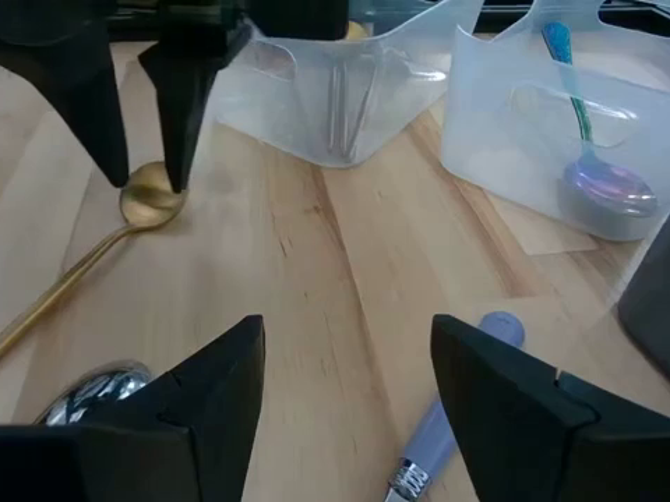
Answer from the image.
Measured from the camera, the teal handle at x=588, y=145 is 22.5 centimeters away.
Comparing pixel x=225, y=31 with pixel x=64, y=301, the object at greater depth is pixel x=64, y=301.
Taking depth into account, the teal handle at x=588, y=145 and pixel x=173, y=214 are 21.1 centimeters apart.
